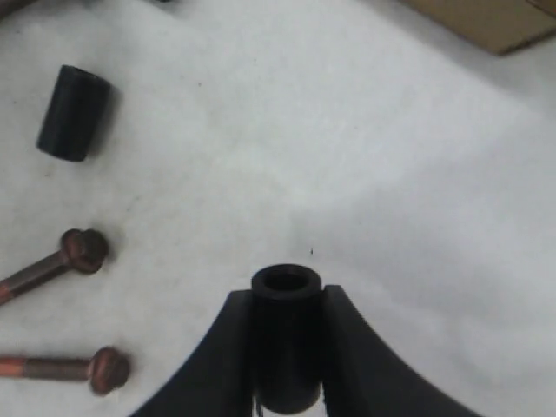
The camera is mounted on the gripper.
Query: distance camera the spot at pixel (41, 291)
[inches] Return JSON.
Result: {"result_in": 7.0}
Query: Would the spot at pixel (34, 331) be more than 13 inches from the camera in this shot? Return JSON.
Result: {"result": false}
Query: If you stretched a string from the spot at pixel (194, 127) straight to the spot at pixel (34, 331), how long would it be (inches)? Return JSON.
Result: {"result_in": 4.4}
Query: For this image, determine the depth of the spot at pixel (413, 23). [inches] Return JSON.
Result: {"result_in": 5.5}
Query: What's the depth of the spot at pixel (517, 337) in this frame (inches)? Return JSON.
Result: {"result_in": 6.3}
Query: Does the gap between the lens and the spot at pixel (194, 127) exceed 10 inches? Return JSON.
Result: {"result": false}
Query: What is the distance between the camera and the spot at pixel (477, 326) (inches)? Return JSON.
Result: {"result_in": 6.4}
Query: Does the spot at pixel (201, 234) lie beyond 10 inches of the camera? Return JSON.
Result: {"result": false}
